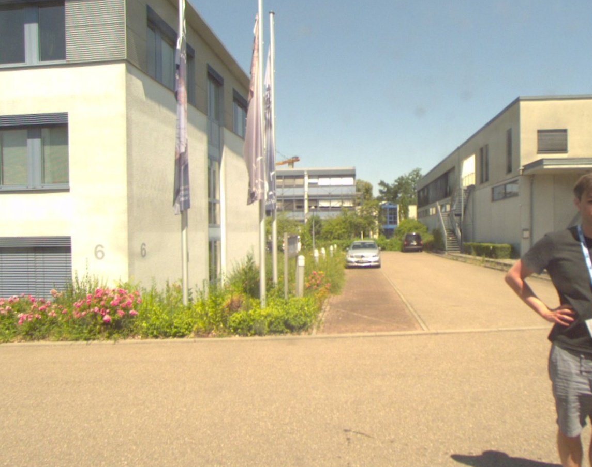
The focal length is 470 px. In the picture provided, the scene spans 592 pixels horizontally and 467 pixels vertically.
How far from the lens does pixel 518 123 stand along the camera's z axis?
26377 mm

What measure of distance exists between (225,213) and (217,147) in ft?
8.75

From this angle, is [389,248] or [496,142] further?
[389,248]

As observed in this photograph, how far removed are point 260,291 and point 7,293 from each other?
26.6 ft

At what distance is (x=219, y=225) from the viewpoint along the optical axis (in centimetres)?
1966

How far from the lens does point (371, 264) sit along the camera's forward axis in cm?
2334

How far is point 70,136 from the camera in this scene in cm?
1237

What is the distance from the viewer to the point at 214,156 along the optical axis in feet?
62.0

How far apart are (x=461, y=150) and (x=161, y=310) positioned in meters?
37.1

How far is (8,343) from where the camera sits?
28.6ft

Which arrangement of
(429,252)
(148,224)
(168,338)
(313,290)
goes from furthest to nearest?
(429,252)
(148,224)
(313,290)
(168,338)

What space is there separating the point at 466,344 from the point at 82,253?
9.73 metres

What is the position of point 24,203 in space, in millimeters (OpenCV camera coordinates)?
(-7038, -773, 12698)

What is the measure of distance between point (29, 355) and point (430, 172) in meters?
55.2

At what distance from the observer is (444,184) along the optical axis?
49984 millimetres

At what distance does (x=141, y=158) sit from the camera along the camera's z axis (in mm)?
12940

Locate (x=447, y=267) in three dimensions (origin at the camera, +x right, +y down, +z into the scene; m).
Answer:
(7.98, 1.80, 24.10)

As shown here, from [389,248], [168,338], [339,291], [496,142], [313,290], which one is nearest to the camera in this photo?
[168,338]

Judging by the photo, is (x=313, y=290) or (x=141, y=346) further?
(x=313, y=290)

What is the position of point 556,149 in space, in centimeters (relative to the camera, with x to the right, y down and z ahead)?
(1713, -549, 3005)

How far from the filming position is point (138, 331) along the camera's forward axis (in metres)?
8.49

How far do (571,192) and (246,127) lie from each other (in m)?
23.4

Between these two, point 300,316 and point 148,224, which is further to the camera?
point 148,224
